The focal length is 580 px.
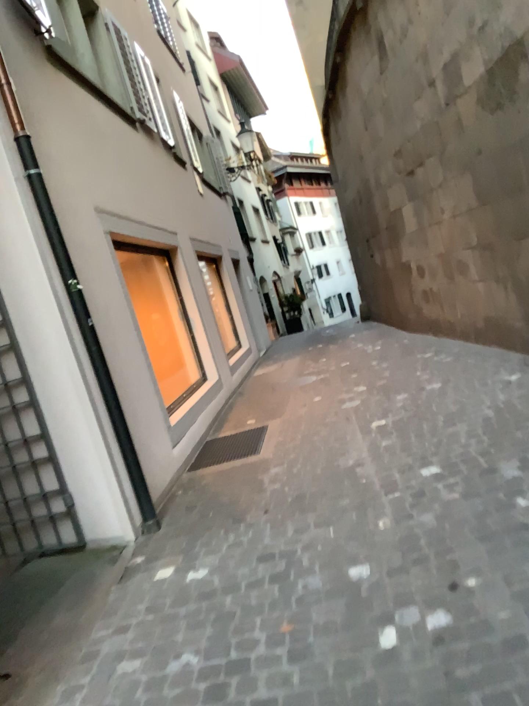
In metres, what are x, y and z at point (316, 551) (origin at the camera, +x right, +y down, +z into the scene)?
(0.26, 1.00, 2.81)

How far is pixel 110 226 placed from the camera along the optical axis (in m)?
4.87

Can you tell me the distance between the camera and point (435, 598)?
2.20 metres

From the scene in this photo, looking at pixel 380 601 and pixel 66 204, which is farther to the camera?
pixel 66 204

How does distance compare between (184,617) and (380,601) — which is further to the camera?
(184,617)

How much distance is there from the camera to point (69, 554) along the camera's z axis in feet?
12.1

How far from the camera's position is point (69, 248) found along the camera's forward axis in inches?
153

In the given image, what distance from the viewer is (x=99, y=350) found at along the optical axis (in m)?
3.80

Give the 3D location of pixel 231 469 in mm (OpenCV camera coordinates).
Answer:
(-250, 974, 4594)

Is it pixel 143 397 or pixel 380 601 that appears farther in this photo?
pixel 143 397

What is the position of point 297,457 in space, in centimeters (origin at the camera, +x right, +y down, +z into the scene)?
(26, 85, 438)

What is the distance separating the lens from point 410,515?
9.54 ft

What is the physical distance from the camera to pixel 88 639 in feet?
8.42

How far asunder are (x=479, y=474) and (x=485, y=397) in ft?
4.56

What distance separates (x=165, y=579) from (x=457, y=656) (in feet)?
5.12

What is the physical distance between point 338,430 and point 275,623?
8.43 feet

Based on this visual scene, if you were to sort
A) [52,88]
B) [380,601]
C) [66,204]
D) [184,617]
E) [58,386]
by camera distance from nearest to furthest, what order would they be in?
[380,601] → [184,617] → [58,386] → [66,204] → [52,88]

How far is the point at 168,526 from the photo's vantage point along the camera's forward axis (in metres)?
3.69

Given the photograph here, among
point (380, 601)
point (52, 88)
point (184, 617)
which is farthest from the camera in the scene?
point (52, 88)

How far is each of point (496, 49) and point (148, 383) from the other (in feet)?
12.1

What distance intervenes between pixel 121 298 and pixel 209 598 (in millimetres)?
2570

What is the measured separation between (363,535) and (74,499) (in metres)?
1.85

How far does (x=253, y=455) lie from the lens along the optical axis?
4.82 metres
